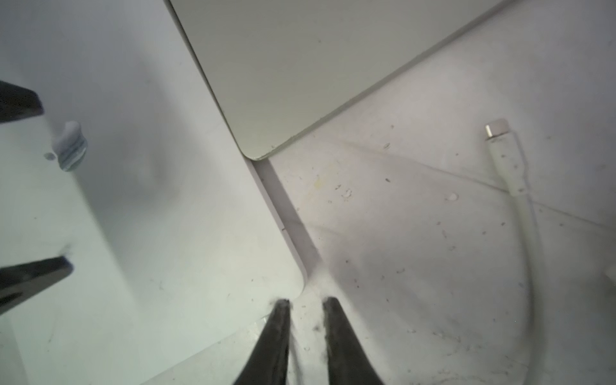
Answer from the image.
Operator: Does the point at column 128, row 226 appear closer to the camera than the point at column 436, row 16 in this picture? Answer yes or no.
Robot: no
Operator: At what distance from the camera does the point at column 57, row 210 appear? Answer in centimeters. No need to be exact. Leave out the unit.
Robot: 15
Operator: Compute the depth of the point at column 162, row 305 in camera coordinates. Answer in centimeters. No need to be exact. Leave out the unit.
Robot: 13
Operator: Now find how far the point at column 57, row 210 is from the point at column 436, row 16. Answer in centimeters. No need to be exact. Leave out the unit.
Robot: 26
Operator: In this photo, does the point at column 351, row 34 lie less than 8 centimetres from the point the shot was taken from? Answer yes or no.
Robot: no
Operator: Give me the range from the camera to the point at column 469, row 177. Answer in centimeters. No need to be exact. Leave out the unit.
Robot: 11
Operator: How far off is the point at column 351, row 34 from the point at column 393, row 217? Answer in centimeters. No need to be exact. Leave out the unit.
Robot: 9
Operator: distance from camera to the point at column 393, row 217? Answer in centimeters. No need to be exact. Leave out the unit.
Robot: 12
